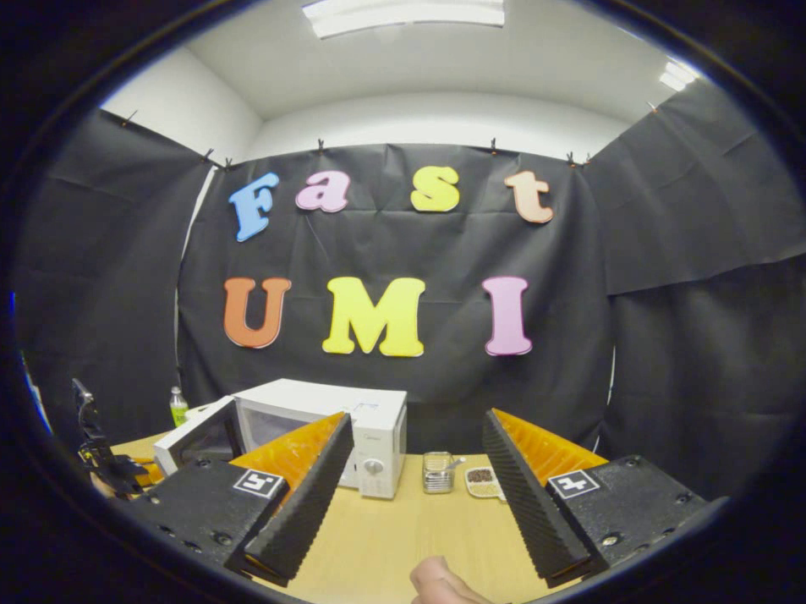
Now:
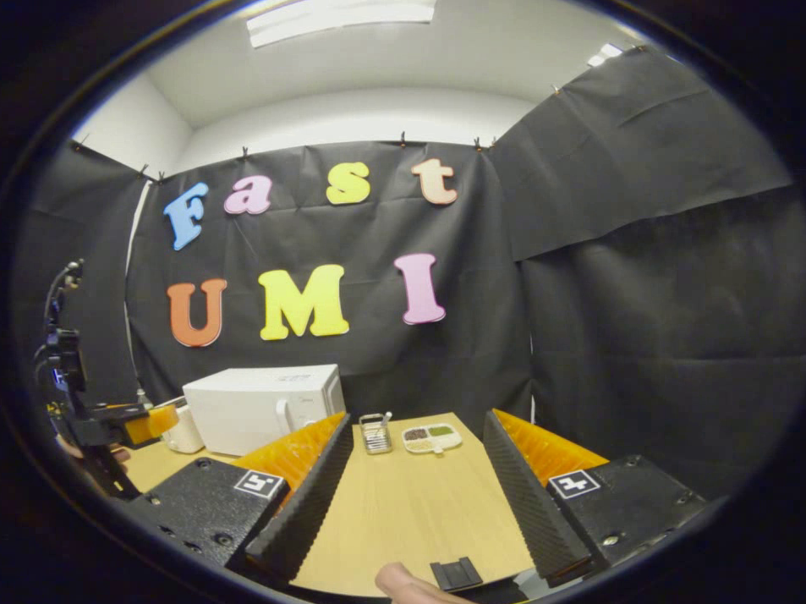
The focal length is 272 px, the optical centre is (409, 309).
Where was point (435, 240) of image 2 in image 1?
[528, 263]
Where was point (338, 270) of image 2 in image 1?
[419, 285]
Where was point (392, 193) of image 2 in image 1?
[482, 205]
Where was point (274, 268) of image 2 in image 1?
[346, 274]
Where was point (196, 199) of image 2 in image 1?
[265, 189]
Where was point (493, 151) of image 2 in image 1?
[588, 169]
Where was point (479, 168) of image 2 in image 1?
[574, 186]
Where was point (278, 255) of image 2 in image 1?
[352, 261]
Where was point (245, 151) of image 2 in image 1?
[321, 144]
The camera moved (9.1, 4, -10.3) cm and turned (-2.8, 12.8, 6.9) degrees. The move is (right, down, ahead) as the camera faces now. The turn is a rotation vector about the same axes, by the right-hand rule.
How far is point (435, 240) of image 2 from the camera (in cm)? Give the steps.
Match in image 1: (528, 263)
Lens distortion: too large to triangulate
Depth by eye ≈ 105.3 cm
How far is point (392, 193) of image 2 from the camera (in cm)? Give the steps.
Match in image 1: (482, 205)
Lens distortion: too large to triangulate
Depth by eye ≈ 106.9 cm
